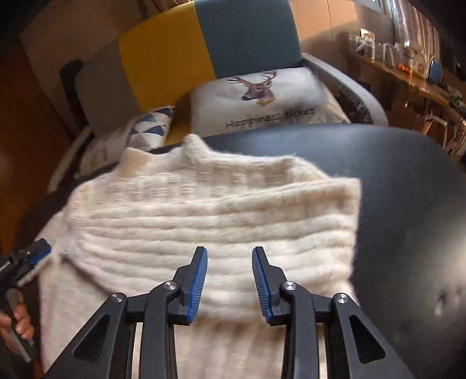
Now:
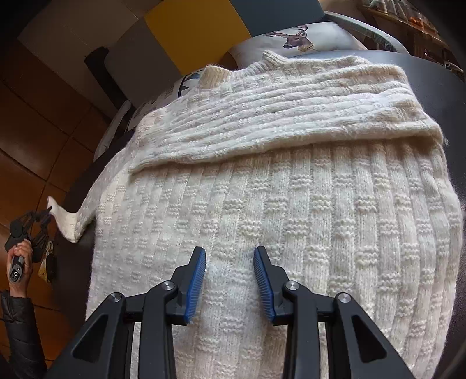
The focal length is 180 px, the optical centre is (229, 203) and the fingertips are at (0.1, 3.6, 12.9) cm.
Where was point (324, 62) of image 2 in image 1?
[248, 166]
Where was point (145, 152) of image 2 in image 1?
[69, 242]
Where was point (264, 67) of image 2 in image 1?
[179, 163]
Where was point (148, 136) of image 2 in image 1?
[72, 222]
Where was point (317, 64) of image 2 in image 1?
[238, 170]
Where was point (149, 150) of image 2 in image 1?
[73, 242]
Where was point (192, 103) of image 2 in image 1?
[109, 193]
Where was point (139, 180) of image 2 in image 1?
[67, 271]
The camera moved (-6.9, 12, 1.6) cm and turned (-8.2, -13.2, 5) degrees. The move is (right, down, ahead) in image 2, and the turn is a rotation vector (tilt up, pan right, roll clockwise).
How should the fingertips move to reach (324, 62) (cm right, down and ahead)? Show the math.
Same point in image 1: (248, 166)
Lens distortion: too large to triangulate
Depth by eye ~ 16.0 cm
Right of the camera ~ 12.7 cm
Down from the camera ~ -18.9 cm
From the fingertips = (right, down, depth) - fingertips = (12.7, -18.9, 16.0) - (0.1, 3.6, 12.9) = (12.6, -22.5, 3.1) cm
Between the fingers? no
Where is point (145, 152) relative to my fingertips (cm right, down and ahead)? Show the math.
Same point in image 1: (69, 242)
Lens distortion: too large to triangulate
Depth by eye ~ 24.1 cm
Right of the camera ~ -12.6 cm
Down from the camera ~ -7.7 cm
From the fingertips = (right, down, depth) - fingertips = (-12.6, -7.7, 24.1) - (0.1, 3.6, 12.9) = (-12.7, -11.3, 11.2) cm
Between the fingers? no
